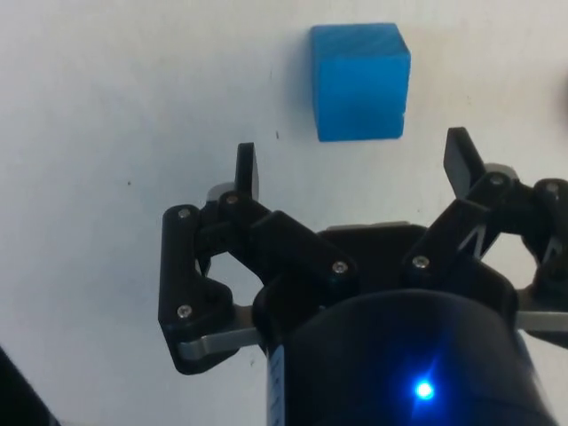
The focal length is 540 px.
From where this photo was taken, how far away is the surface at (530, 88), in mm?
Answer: It's 346 millimetres away.
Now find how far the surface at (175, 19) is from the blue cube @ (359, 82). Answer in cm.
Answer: approx 11.7 centimetres
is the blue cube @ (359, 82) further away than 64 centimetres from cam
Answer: no
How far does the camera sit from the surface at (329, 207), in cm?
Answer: Close to 40.2 centimetres.
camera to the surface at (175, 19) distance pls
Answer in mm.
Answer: 316 millimetres, roughly.
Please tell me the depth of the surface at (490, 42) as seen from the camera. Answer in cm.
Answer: Looks like 32.7 centimetres.
